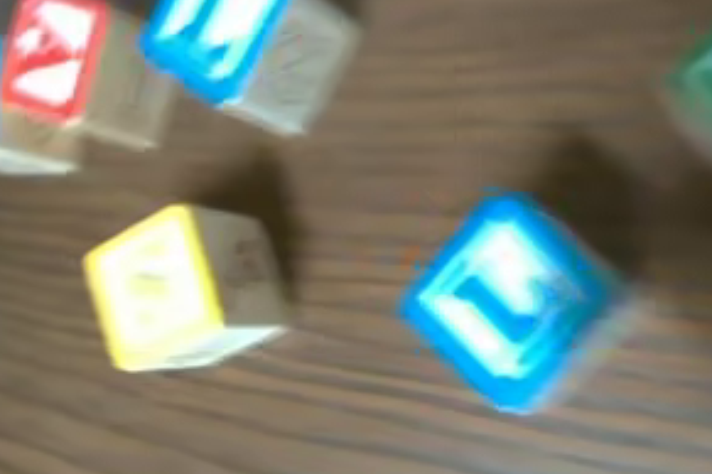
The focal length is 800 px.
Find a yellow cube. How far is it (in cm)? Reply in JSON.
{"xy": [187, 286], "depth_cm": 17.4}
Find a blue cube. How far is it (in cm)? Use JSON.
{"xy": [509, 298], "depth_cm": 14.5}
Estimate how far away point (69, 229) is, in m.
0.23
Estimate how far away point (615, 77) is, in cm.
16.9
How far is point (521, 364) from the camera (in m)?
0.14
